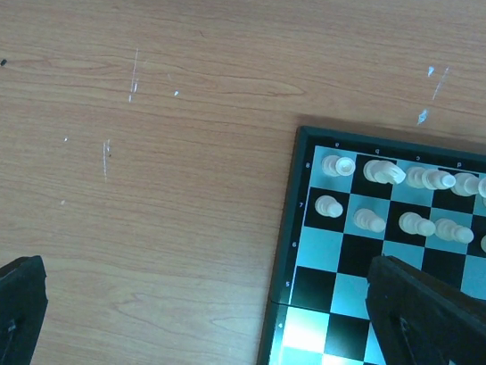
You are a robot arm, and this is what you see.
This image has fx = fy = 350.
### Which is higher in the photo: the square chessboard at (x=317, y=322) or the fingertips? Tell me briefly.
The fingertips are higher in the photo.

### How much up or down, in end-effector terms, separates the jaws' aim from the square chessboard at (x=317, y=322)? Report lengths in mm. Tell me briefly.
A correction of 163 mm down.

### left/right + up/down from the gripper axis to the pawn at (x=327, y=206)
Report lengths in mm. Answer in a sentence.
Move 89 mm to the right and 72 mm down.

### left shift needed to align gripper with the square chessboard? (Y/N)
N

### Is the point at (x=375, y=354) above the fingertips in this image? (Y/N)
N.

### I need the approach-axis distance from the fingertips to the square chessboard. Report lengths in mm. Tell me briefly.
119 mm more.

